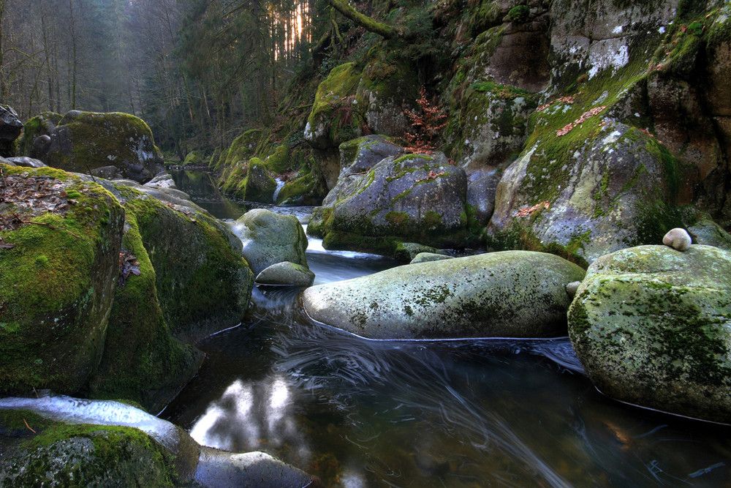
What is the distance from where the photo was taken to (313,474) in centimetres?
279

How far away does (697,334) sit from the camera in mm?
3287

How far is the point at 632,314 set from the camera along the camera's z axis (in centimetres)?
357

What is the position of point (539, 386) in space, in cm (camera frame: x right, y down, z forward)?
(185, 152, 402)

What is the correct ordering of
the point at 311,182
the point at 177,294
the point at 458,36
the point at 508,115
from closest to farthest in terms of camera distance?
the point at 177,294 < the point at 508,115 < the point at 458,36 < the point at 311,182

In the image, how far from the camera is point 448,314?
16.2 feet

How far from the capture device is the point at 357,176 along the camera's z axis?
447 inches

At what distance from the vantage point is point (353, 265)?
8211 mm

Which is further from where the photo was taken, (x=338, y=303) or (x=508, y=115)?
(x=508, y=115)

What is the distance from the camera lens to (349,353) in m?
4.71

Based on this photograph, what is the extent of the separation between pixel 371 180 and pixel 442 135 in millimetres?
4034

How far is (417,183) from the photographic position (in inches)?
347

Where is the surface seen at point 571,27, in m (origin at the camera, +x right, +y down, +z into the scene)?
(4.65, -4.89, 8.54)

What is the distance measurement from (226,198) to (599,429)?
19.5 m

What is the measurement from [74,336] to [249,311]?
3.41 m

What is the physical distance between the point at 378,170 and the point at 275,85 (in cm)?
2316

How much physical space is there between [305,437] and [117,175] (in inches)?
560

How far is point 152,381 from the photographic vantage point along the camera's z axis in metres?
3.25

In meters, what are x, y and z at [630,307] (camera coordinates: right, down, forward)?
(2.52, 0.61, 3.60)

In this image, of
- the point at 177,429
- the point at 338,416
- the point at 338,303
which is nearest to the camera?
the point at 177,429

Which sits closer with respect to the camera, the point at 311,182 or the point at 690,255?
the point at 690,255

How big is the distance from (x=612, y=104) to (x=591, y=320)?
5.13 meters

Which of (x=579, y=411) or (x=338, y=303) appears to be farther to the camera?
(x=338, y=303)
